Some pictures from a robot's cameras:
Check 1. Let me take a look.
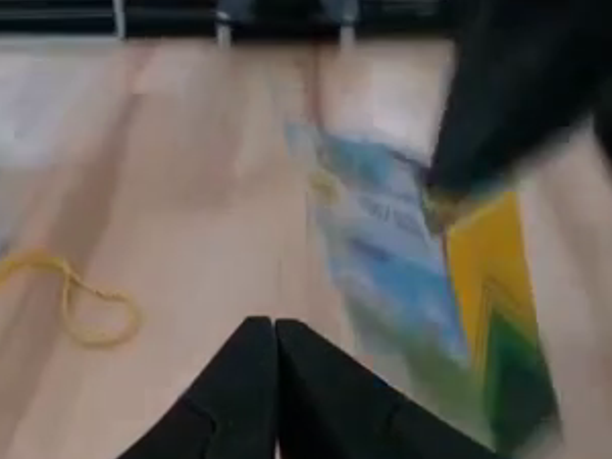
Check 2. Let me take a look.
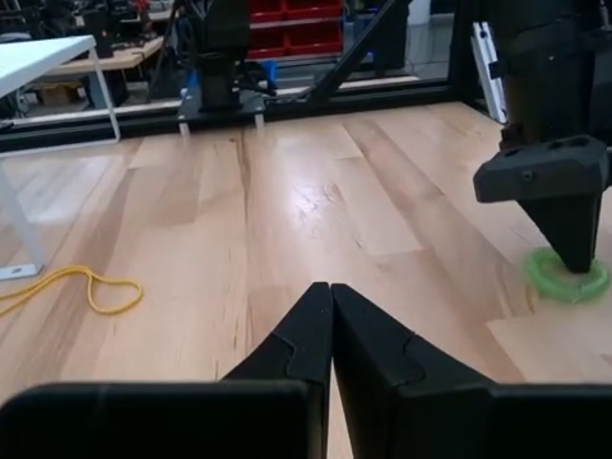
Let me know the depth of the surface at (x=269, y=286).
29.0 cm.
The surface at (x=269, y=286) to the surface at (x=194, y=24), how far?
39.5 cm.
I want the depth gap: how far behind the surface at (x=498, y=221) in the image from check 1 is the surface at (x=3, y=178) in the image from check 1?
21.2 cm.
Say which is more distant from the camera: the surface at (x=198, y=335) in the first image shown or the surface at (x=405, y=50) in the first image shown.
The surface at (x=405, y=50) in the first image shown.
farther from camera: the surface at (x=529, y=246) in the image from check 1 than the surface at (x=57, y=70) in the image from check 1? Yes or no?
No.
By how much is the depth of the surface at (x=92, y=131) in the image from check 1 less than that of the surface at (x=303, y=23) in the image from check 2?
287.1 cm.
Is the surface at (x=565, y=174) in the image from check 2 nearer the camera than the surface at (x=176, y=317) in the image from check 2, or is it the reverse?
The surface at (x=565, y=174) in the image from check 2.
